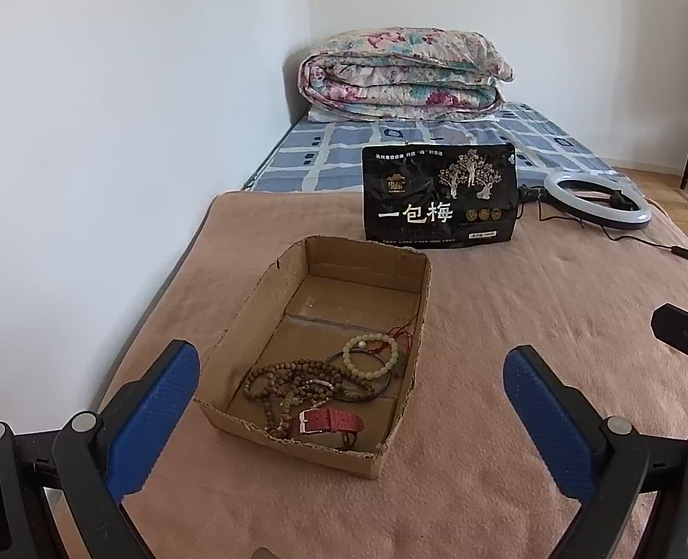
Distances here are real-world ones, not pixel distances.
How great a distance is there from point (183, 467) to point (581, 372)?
41.5 centimetres

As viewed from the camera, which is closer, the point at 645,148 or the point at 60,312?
the point at 60,312

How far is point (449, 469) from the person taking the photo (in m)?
0.28

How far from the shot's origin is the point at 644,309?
0.39 metres

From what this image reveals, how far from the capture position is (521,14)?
120.8cm

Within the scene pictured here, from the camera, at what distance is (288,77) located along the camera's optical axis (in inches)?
43.91

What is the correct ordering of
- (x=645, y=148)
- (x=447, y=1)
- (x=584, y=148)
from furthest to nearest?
1. (x=645, y=148)
2. (x=447, y=1)
3. (x=584, y=148)

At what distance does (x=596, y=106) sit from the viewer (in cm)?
141.4

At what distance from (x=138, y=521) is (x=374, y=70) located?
126.3 centimetres

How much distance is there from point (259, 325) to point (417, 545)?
274 mm

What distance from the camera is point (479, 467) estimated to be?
278 millimetres

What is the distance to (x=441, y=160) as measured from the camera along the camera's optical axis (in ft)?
1.61

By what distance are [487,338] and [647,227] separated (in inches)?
19.66

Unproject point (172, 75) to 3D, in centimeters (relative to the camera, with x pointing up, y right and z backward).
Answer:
(31.2, -27.2, -46.2)

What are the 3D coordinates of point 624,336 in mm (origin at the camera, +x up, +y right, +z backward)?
(-83, 351, -359)

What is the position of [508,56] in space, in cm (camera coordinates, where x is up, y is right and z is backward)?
(102.2, 77.4, -134.8)

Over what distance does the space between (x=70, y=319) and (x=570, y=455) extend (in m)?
0.43

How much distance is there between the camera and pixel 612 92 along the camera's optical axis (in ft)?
4.42

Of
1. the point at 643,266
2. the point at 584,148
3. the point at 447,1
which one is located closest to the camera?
the point at 643,266

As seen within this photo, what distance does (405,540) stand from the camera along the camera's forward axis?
23.5 cm

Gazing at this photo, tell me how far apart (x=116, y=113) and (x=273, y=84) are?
72.6 cm

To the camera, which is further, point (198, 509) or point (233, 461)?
point (233, 461)

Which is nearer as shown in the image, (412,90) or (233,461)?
(233,461)
